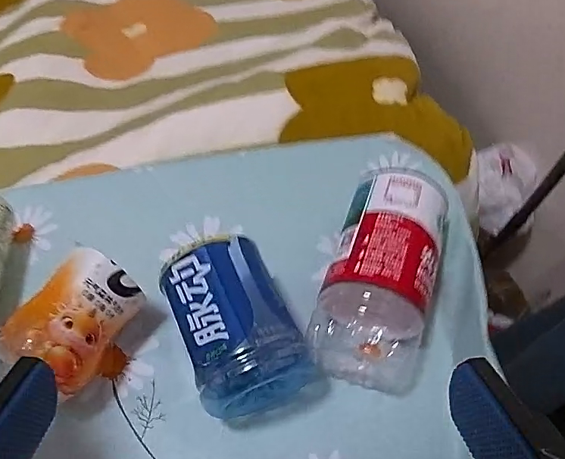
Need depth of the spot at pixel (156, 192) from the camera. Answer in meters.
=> 0.352
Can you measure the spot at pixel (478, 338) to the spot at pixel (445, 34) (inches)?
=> 31.1
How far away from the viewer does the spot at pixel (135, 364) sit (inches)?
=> 10.8
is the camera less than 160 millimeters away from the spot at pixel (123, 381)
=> no
